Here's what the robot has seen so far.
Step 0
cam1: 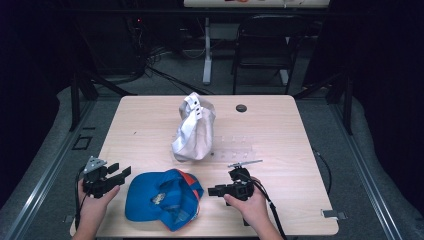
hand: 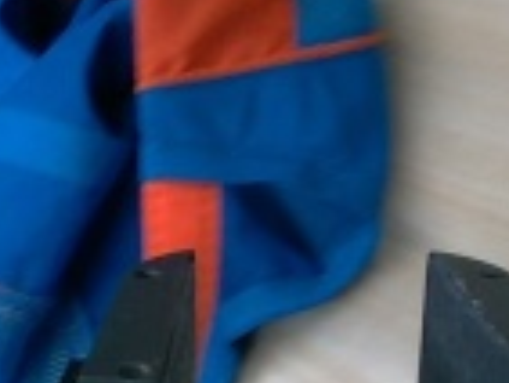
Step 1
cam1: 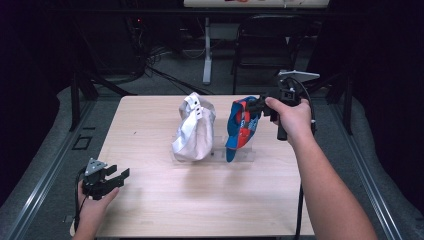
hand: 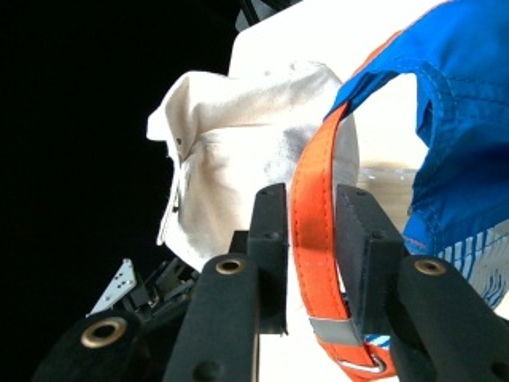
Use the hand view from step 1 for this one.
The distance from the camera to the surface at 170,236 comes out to 23.1 cm.
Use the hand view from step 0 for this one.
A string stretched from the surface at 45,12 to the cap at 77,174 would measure 7.1 cm.
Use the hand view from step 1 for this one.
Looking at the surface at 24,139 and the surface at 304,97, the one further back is the surface at 24,139.
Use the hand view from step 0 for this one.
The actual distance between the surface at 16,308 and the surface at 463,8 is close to 12.8 cm.
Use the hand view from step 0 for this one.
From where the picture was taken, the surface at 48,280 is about 19.5 cm away.
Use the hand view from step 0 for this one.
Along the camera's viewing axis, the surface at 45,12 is 23.8 cm out.
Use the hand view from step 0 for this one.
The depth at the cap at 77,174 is 19.1 cm.
